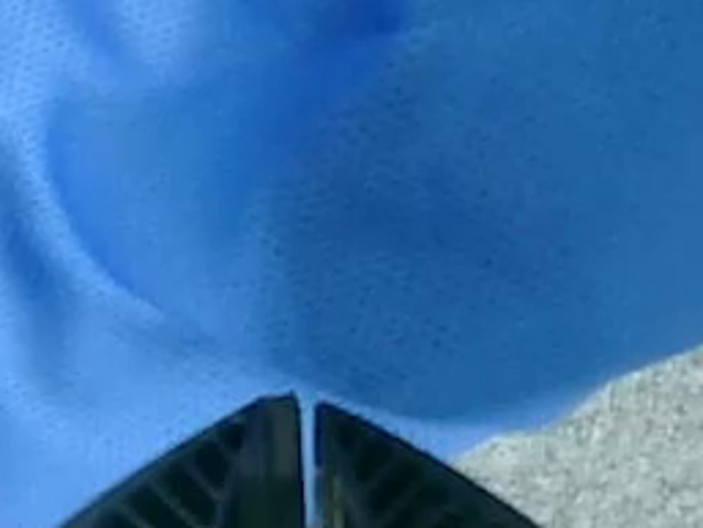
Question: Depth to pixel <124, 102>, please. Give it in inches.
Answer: roughly 5.7 in

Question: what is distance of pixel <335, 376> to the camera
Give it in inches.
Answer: roughly 5.0 in

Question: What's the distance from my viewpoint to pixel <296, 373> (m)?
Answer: roughly 0.128 m

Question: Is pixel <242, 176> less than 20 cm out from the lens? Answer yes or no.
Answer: yes

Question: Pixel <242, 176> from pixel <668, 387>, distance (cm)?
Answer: roughly 11.4 cm

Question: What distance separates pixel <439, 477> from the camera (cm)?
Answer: roughly 11.8 cm

